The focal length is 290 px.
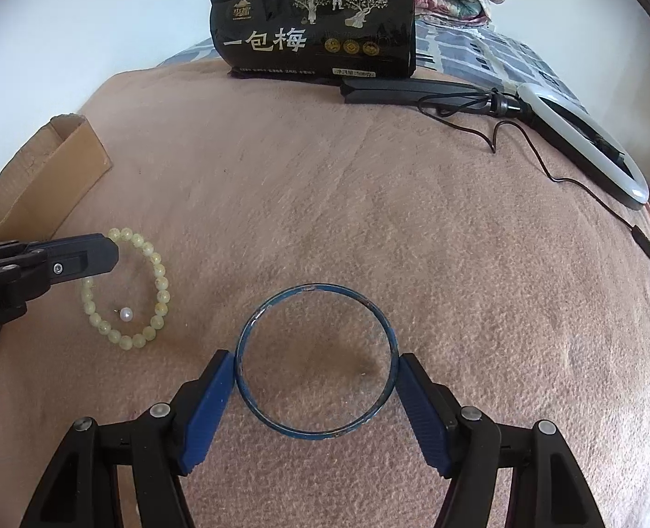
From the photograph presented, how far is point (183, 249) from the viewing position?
162 mm

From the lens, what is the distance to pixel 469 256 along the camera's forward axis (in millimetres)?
156

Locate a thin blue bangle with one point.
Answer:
[315,287]

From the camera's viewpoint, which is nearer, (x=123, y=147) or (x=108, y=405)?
(x=108, y=405)

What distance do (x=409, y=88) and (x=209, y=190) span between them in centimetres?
20.8

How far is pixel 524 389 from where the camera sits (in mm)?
113

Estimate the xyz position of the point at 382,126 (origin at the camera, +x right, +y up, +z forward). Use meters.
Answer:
(0.051, 0.119, 0.225)

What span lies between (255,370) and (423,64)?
0.478 metres

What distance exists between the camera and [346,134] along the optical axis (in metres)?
0.218

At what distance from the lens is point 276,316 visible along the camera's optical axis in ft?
0.458

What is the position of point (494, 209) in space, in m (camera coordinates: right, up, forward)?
(0.121, 0.040, 0.176)

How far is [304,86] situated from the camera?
27.2cm

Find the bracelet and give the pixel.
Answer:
(162,291)

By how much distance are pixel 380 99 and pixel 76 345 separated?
0.322 m

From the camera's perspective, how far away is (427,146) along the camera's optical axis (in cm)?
21.2

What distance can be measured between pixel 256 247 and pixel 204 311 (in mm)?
46

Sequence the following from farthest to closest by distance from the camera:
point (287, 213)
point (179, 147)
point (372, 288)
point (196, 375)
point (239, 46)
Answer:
point (239, 46), point (179, 147), point (287, 213), point (372, 288), point (196, 375)

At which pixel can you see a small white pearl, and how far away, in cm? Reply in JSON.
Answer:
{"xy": [125, 313], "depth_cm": 13.5}

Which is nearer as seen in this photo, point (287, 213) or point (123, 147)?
point (287, 213)

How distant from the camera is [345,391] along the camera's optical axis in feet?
0.392
